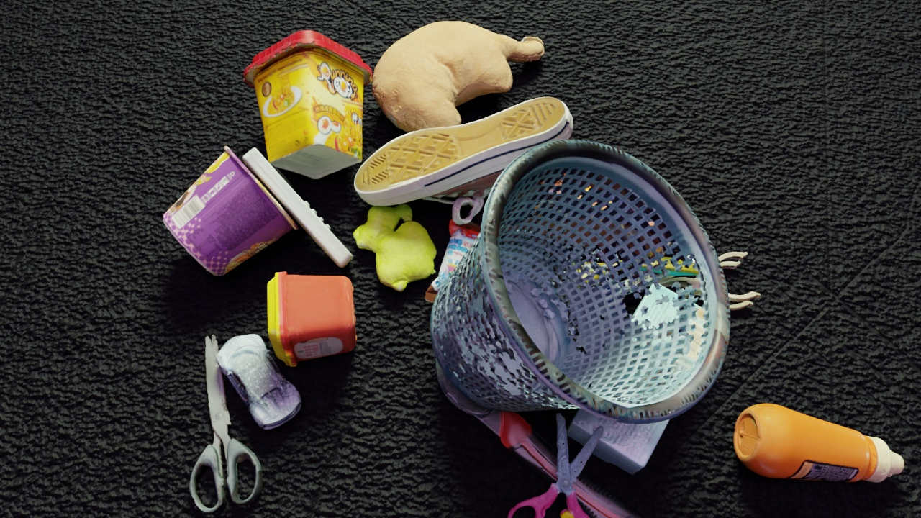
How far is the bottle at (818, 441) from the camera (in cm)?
60.9
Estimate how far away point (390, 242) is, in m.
0.694
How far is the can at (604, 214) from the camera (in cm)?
70.9
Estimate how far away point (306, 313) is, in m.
0.605
